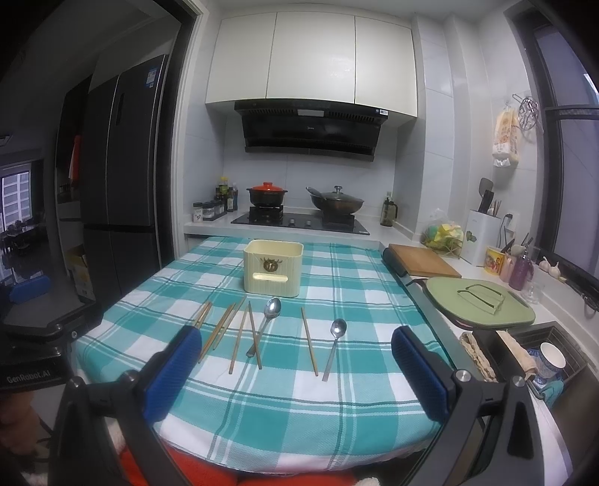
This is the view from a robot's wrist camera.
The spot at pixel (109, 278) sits 1.242 m from the camera.
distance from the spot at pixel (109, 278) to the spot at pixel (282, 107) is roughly 1.601 m
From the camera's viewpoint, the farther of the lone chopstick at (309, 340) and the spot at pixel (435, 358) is the lone chopstick at (309, 340).
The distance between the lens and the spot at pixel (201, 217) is 1.172 m.
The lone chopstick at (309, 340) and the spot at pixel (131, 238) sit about 1.231 m from each other.
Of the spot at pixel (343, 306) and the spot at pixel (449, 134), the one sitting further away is the spot at pixel (449, 134).
